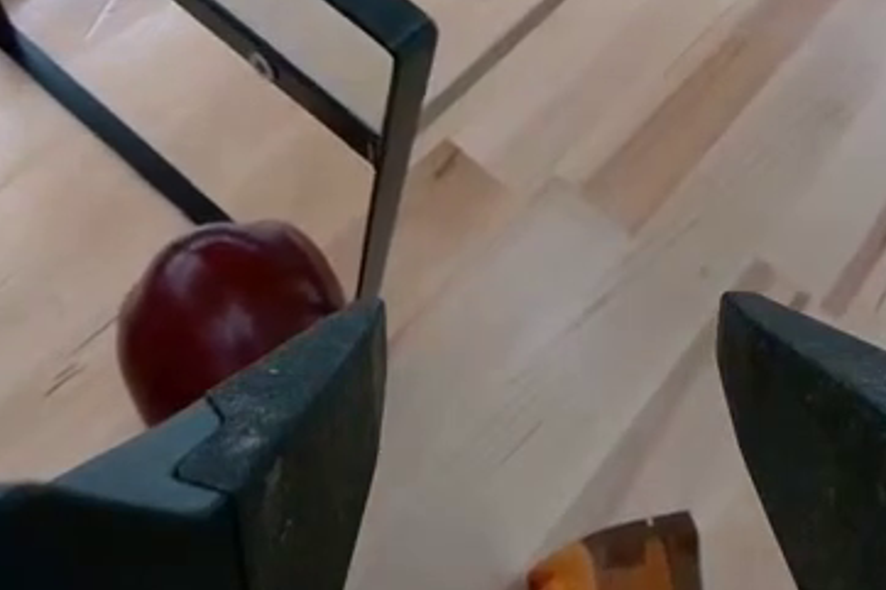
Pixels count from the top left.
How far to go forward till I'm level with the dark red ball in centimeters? 10.7
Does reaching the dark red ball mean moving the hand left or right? left
